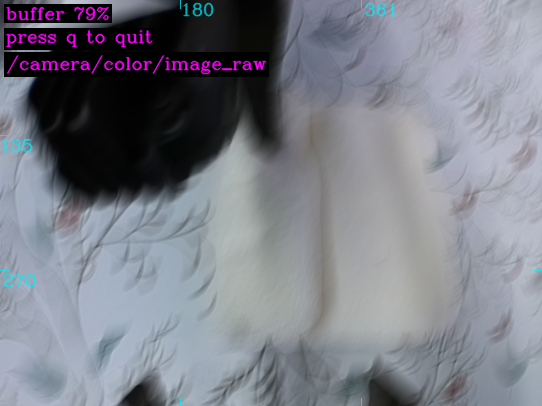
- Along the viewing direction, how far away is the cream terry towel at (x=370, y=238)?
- roughly 16.3 centimetres
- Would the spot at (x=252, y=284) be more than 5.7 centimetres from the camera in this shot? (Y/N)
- Y
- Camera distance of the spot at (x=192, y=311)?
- roughly 16.7 centimetres
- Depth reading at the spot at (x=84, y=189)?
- roughly 5.8 centimetres
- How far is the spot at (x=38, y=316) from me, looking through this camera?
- roughly 15.7 centimetres
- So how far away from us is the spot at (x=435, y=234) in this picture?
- roughly 16.7 centimetres
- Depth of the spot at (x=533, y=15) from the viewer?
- roughly 27.9 centimetres
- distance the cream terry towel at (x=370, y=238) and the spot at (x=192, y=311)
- roughly 9.5 centimetres
